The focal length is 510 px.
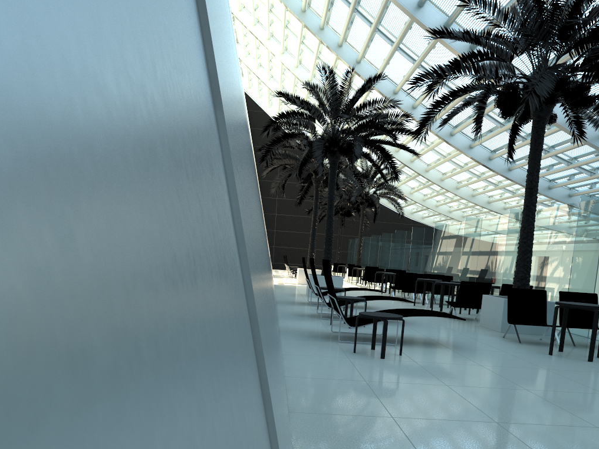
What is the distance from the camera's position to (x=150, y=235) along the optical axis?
1.12ft

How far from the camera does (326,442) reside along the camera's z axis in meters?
3.10

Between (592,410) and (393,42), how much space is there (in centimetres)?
1679

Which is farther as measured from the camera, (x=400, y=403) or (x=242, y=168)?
(x=400, y=403)

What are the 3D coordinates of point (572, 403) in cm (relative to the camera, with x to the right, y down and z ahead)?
(251, 163, 451)

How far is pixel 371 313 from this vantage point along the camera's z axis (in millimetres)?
6426

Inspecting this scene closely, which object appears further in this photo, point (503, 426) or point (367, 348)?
point (367, 348)

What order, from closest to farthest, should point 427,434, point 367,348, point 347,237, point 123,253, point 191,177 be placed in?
point 123,253 → point 191,177 → point 427,434 → point 367,348 → point 347,237

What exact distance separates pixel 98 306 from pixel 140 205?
0.12m

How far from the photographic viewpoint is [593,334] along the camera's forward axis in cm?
692

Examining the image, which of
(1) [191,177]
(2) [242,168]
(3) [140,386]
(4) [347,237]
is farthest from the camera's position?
(4) [347,237]

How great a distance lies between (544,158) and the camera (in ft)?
63.9

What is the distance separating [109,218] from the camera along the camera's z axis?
0.26 meters

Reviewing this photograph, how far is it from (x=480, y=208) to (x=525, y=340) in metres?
24.9

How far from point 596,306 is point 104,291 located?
809 centimetres

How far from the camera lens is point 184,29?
844 mm

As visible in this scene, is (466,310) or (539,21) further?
(466,310)

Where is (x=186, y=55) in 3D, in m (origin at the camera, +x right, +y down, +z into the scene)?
(-0.16, -0.24, 0.80)

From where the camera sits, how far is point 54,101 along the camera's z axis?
0.72 ft

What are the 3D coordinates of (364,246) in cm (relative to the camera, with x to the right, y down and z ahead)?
(402, 139, 3235)

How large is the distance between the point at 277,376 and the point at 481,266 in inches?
546

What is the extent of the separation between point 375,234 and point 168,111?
40655mm

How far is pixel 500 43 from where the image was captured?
10.9 metres
